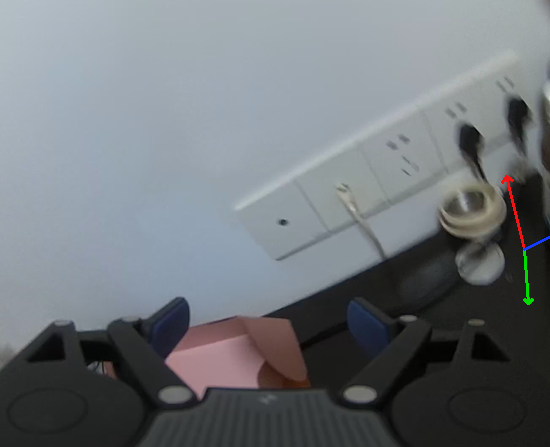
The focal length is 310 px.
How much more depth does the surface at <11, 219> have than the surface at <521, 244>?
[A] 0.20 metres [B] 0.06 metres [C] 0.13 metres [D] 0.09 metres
C
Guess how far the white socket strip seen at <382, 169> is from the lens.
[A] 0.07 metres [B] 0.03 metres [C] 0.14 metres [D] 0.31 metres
D
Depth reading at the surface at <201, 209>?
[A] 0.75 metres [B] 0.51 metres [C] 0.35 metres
C
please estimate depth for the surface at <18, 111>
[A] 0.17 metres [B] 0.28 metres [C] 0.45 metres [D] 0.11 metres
B
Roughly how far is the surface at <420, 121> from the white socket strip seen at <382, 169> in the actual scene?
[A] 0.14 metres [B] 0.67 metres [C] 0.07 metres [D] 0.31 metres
C
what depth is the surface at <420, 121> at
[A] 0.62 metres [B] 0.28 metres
B
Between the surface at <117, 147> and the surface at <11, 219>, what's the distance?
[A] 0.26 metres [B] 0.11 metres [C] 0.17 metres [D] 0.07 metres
A
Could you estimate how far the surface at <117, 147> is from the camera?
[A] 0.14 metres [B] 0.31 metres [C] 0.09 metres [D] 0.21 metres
B
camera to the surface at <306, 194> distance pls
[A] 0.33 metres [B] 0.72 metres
A
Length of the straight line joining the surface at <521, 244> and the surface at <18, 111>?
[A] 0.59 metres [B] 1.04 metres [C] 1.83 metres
A
